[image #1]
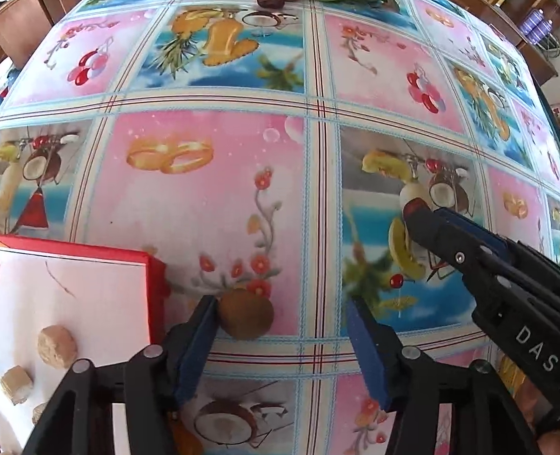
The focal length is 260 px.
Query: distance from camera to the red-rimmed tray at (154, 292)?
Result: 97 millimetres
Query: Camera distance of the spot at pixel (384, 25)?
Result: 192 millimetres
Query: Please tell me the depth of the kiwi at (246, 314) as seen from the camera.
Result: 106 millimetres
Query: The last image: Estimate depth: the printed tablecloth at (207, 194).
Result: 128 millimetres
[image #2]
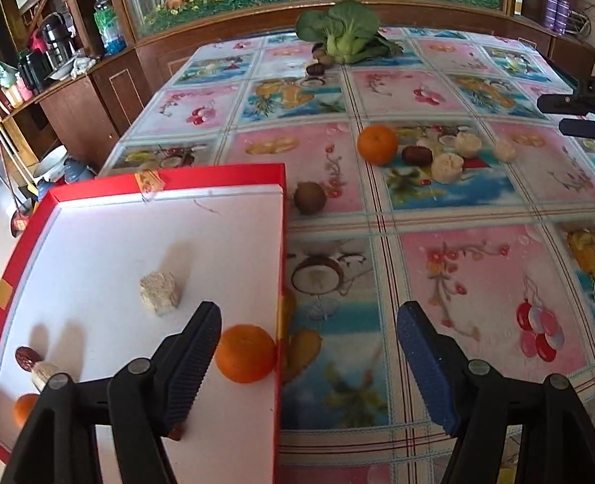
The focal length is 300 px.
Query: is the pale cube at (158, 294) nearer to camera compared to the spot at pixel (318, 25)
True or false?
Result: True
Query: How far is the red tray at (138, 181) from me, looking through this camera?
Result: 226 millimetres
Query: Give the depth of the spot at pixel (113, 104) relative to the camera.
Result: 1087 millimetres
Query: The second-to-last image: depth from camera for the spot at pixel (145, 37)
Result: 149 millimetres
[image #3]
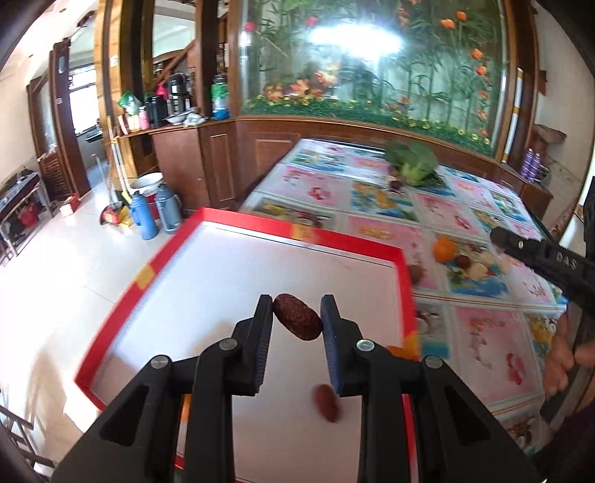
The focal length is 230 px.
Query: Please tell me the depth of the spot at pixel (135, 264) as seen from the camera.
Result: 1200 millimetres
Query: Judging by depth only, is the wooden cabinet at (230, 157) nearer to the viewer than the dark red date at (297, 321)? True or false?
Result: False
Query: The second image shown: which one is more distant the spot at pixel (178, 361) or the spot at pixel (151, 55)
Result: The spot at pixel (151, 55)
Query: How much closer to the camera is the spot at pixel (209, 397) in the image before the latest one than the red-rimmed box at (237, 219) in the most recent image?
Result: 129 millimetres
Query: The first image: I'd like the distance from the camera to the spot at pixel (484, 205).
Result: 153 millimetres
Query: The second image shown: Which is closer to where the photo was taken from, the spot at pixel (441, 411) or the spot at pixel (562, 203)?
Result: The spot at pixel (441, 411)
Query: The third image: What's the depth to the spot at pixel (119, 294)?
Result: 1020 millimetres
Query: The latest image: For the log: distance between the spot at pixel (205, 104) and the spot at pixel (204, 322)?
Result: 1430 millimetres
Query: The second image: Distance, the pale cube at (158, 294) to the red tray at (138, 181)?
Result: 114 millimetres
